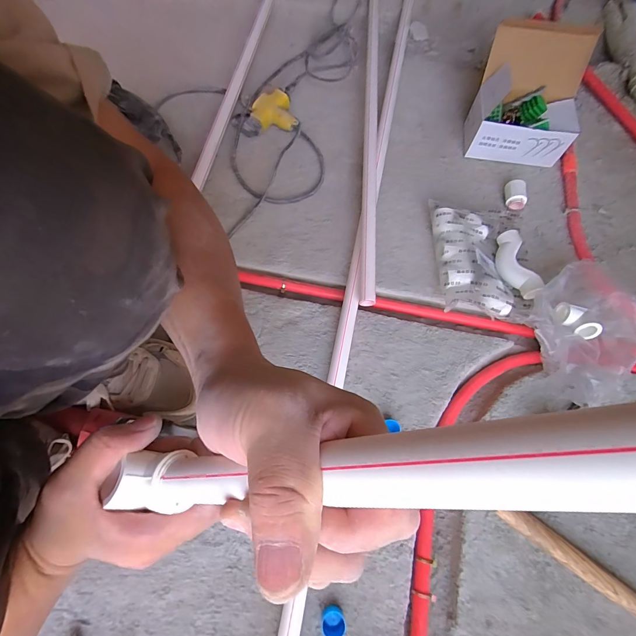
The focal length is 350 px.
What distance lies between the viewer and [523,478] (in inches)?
3.74

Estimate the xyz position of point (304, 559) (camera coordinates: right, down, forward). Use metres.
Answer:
(-0.005, 0.085, 0.123)

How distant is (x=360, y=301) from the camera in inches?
21.22

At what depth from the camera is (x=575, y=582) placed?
434 mm

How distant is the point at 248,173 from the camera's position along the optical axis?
683 mm

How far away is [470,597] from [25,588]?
0.468m

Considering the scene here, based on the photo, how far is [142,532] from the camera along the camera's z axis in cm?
21.0

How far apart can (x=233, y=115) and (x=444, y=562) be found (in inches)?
34.12

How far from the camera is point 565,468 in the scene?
88 millimetres

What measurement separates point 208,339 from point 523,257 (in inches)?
24.13

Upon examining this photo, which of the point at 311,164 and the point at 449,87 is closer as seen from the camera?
the point at 311,164

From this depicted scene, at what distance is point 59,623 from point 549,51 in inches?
43.84

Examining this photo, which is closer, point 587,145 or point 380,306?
point 380,306

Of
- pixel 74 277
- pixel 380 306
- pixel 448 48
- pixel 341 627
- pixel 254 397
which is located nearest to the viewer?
pixel 74 277

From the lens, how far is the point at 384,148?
0.749 metres

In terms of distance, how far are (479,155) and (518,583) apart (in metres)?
0.724

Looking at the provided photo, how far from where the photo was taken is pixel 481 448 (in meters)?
0.101

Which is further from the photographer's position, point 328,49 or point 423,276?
point 328,49

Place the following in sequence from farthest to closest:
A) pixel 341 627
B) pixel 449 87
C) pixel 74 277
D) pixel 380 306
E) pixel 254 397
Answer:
pixel 449 87 > pixel 380 306 > pixel 341 627 > pixel 254 397 > pixel 74 277

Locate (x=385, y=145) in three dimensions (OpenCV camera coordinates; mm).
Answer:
(145, -372, 752)

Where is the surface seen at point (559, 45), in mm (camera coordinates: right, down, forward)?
(413, -467, 597)

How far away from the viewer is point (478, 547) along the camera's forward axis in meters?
0.454

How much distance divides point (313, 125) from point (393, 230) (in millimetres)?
311
